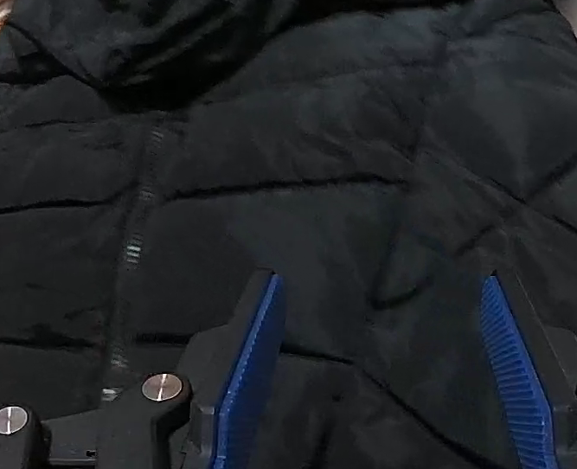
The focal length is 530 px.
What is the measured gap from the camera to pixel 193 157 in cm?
28.2

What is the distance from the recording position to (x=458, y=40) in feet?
0.873

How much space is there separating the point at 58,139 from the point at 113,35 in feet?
0.260

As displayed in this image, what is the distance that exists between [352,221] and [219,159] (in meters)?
0.083

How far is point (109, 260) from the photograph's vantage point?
26.9 centimetres

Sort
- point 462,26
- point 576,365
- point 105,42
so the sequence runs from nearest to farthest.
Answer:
point 576,365 < point 462,26 < point 105,42

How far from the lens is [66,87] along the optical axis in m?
0.364

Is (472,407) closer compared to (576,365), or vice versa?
(576,365)

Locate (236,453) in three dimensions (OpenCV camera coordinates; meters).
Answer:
(-0.009, 0.034, 0.077)

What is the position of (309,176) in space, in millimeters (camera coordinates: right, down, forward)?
(10, -27, 249)

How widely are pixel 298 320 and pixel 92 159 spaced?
0.174 meters

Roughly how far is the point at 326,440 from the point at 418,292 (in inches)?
2.76

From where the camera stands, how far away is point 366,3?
30.6 centimetres

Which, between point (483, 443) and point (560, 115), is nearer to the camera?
point (483, 443)

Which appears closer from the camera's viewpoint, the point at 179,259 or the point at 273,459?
the point at 273,459

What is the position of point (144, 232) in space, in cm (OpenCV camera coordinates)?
(-7.4, 0.0, 26.9)

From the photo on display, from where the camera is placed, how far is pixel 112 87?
32.9cm

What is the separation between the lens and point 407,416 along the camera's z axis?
0.190m

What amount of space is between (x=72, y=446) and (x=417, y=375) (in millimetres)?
147

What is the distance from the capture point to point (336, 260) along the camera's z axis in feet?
0.741

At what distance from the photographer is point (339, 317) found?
21.6cm

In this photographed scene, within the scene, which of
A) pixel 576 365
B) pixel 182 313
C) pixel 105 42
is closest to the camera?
pixel 576 365

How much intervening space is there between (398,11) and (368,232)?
0.151 metres
